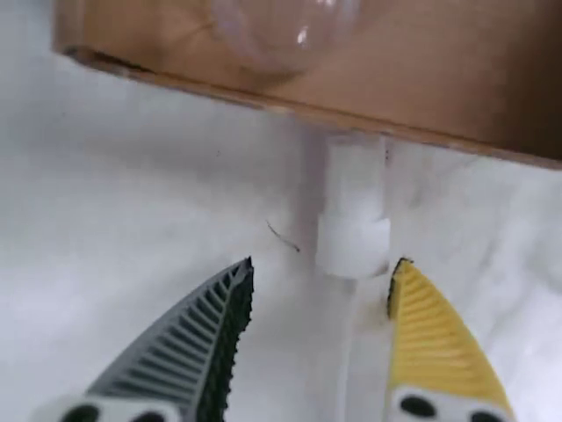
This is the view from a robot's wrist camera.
Between the surface at (x=284, y=231) and the surface at (x=61, y=174), what's the distance, in millimeters? 82 mm
Between the surface at (x=160, y=139) and the surface at (x=419, y=25), what's the distance, in millimeters? 103 mm
Between the surface at (x=64, y=381) and the surface at (x=110, y=137), what's the distance, in millimeters? 97 mm
the depth at the surface at (x=419, y=25), in millimeters? 145 mm
Need depth of the surface at (x=61, y=174) from the camera. I need it in millimeters. 139 mm
Estimate the distance between the camera and the surface at (x=284, y=231). I need it in millimeters. 154 mm
i need the depth for the surface at (x=110, y=137)
I need it in millimeters. 139 mm
